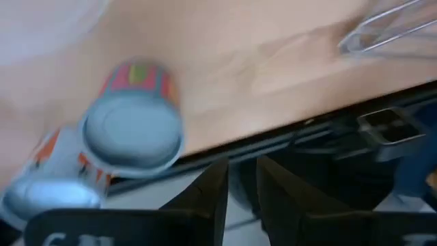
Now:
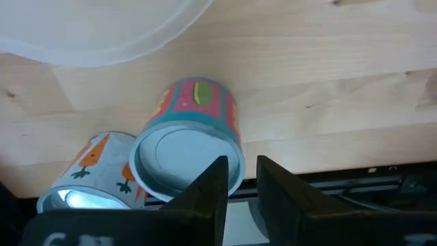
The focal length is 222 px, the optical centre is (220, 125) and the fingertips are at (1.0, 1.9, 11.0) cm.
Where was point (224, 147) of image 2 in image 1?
[164, 114]
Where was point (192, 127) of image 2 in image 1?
[131, 100]
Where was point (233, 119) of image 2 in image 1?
[169, 89]
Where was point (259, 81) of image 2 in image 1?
[190, 56]
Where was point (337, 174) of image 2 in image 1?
[280, 130]
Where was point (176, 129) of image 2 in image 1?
[117, 104]
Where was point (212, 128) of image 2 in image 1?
[148, 98]
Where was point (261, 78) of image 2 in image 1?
[191, 52]
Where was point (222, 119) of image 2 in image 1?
[157, 89]
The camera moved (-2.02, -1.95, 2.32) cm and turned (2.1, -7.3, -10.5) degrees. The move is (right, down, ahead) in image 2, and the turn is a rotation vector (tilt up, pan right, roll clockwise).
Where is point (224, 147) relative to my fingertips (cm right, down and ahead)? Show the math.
Match in image 1: (164, 114)
Lens distortion: small
Without the rotation = (164, 114) rotated by (-2.1, 7.3, 10.5) degrees = (195, 115)
Disparity in y = 115 - 147 = -32 px
Pixels from centre = 115 - 125 = -10 px
Depth = (focal length × move down - pixels from centre × move ahead) / disparity = (222 × (-1.95) - (-10) × 2.32) / (-32) = (-432.9 - (-23.2)) / (-32) = -409.7 / (-32) = 12.8 cm
Right of the camera = (x - centre x) × depth / focal length = (224 - 220) × 12.8 / 222 = 0.2 cm
Down from the camera = (y - centre y) × depth / focal length = (147 - 125) × 12.8 / 222 = 1.3 cm
From the fingertips = (right, down, depth) - fingertips = (0.2, 1.3, 12.8) - (1.0, 1.9, 11.0) = (-0.8, -0.6, 1.8) cm
Between the fingers? no
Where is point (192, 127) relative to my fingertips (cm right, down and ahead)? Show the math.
Match in image 1: (131, 100)
Lens distortion: small
Without the rotation = (131, 100) rotated by (-2.1, 7.3, 10.5) degrees = (168, 96)
Disparity in y = 96 - 127 = -31 px
Pixels from centre = 96 - 125 = -29 px
Depth = (focal length × move down - pixels from centre × move ahead) / disparity = (222 × (-1.95) - (-29) × 2.32) / (-31) = (-432.9 - (-67.28)) / (-31) = -365.62 / (-31) = 11.8 cm
Right of the camera = (x - centre x) × depth / focal length = (192 - 220) × 11.8 / 222 = -1.5 cm
Down from the camera = (y - centre y) × depth / focal length = (127 - 125) × 11.8 / 222 = 0.1 cm
From the fingertips = (right, down, depth) - fingertips = (-1.5, 0.1, 11.8) - (1.0, 1.9, 11.0) = (-2.5, -1.8, 0.8) cm
Between the fingers? maybe
